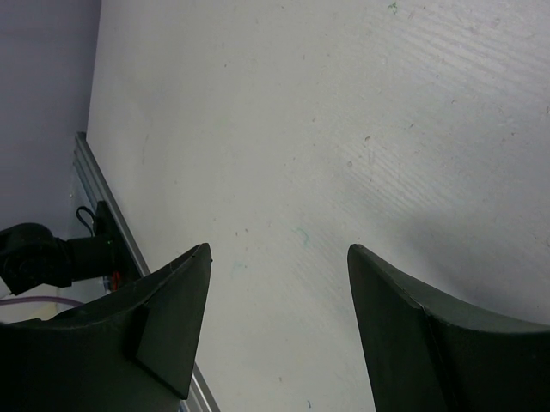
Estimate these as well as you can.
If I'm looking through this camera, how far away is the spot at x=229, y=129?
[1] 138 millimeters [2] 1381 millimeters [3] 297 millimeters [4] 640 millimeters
[3] 297 millimeters

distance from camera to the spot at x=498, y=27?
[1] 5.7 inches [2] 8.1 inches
[1] 5.7 inches

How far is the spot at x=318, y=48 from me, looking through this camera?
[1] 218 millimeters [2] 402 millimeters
[1] 218 millimeters

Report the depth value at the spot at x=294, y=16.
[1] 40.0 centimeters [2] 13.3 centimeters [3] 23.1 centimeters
[3] 23.1 centimeters

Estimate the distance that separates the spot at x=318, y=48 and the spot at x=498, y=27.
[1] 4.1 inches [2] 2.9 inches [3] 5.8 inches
[1] 4.1 inches

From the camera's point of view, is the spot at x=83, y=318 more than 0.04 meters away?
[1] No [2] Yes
[2] Yes

